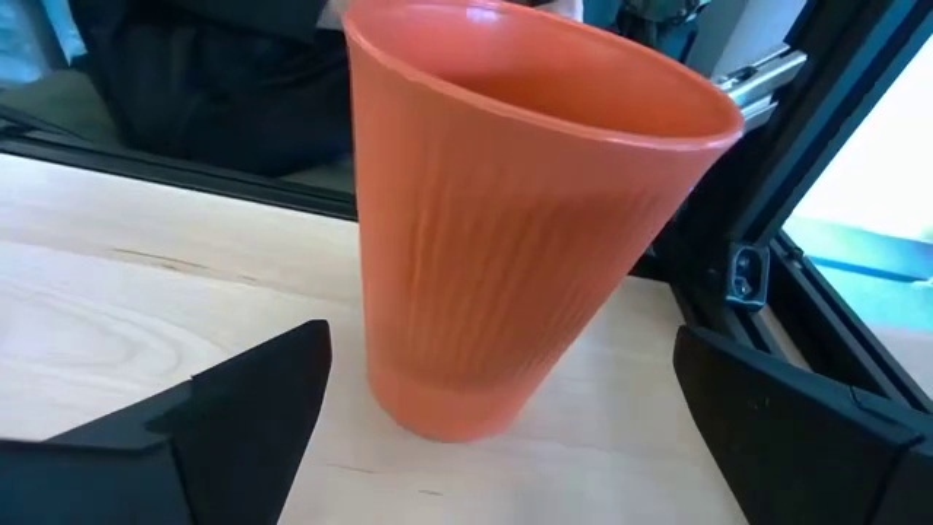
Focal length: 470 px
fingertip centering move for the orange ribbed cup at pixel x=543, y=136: Right 0.2 centimetres, up 4.9 centimetres.
